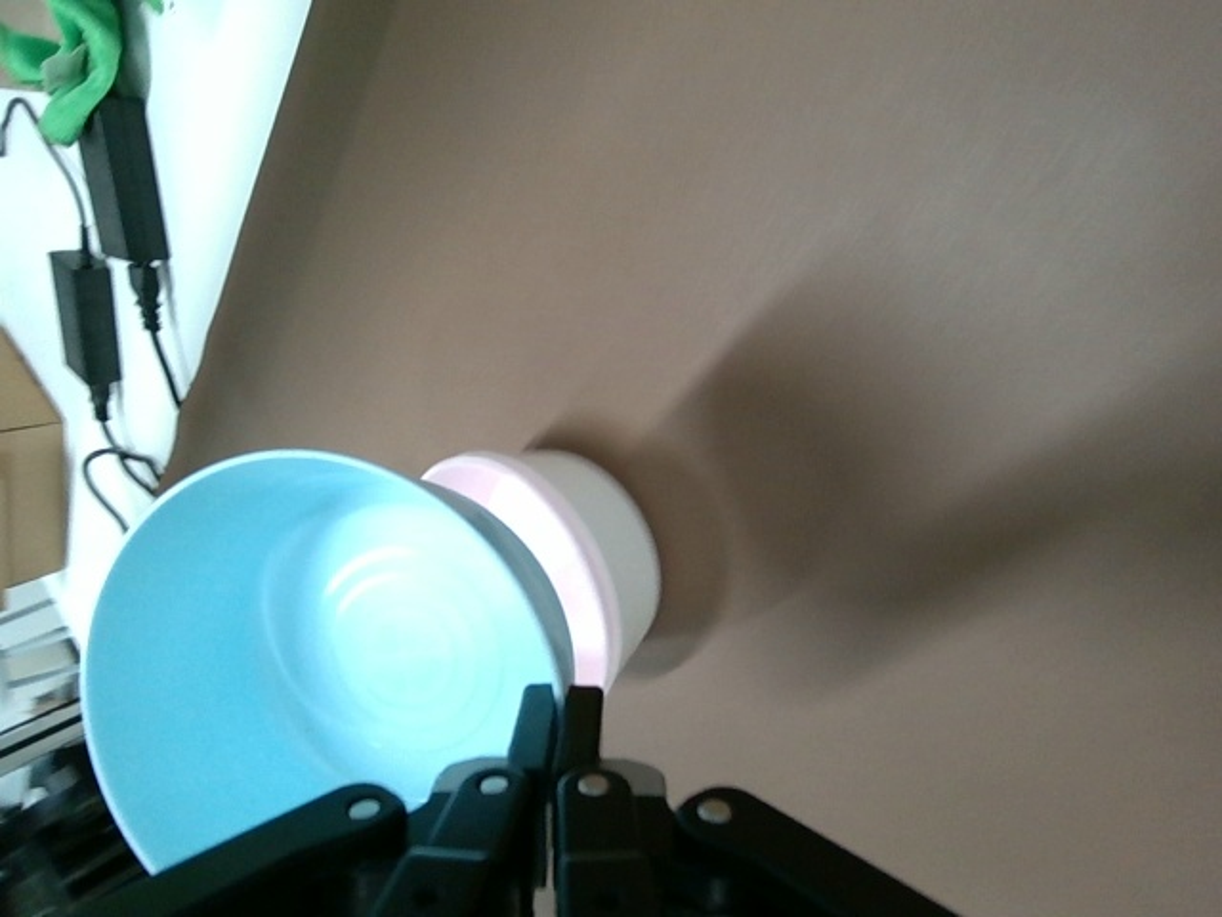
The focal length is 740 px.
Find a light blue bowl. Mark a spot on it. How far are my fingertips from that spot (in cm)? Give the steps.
Where the fingertips would meet: pixel (567, 730), depth ≈ 16.4 cm
Light blue bowl: pixel (319, 621), depth ≈ 20.3 cm
Forward = object depth − fingertip depth = 20.3 − 16.4 = 3.9 cm
Right of the fingertips ≈ -7.1 cm
Down from the fingertips ≈ -1.5 cm
Total distance = √(forward² + right² + down²) = √(3.9² + (-7.1)² + (-1.5)²) = 8.2 cm
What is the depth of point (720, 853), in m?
0.101
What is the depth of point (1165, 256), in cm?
18.5
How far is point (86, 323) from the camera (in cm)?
63.4
